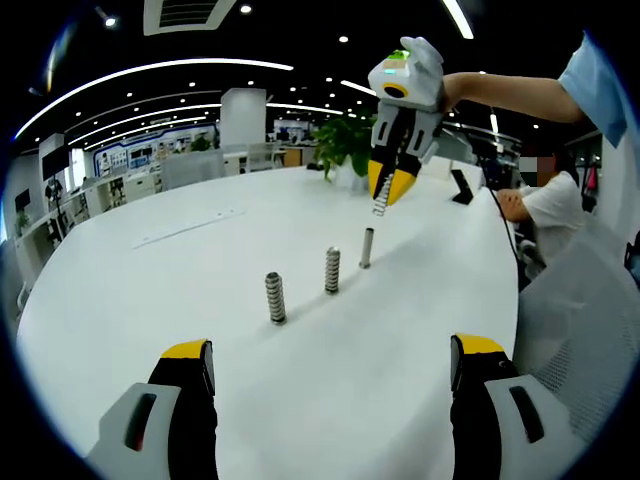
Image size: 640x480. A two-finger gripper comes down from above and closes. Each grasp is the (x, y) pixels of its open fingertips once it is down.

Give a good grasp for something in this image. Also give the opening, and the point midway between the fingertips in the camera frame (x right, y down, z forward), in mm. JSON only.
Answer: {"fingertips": [[314, 266], [351, 278]], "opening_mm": 48, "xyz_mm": [4, 34, 246]}

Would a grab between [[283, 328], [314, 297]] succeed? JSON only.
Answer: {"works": false, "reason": "misses"}

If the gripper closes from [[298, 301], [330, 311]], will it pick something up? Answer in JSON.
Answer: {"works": false, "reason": "misses"}

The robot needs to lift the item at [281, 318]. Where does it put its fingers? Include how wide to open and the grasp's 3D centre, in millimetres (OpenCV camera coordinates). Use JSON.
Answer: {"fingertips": [[263, 294], [290, 306]], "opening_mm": 33, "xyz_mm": [-51, 55, 197]}

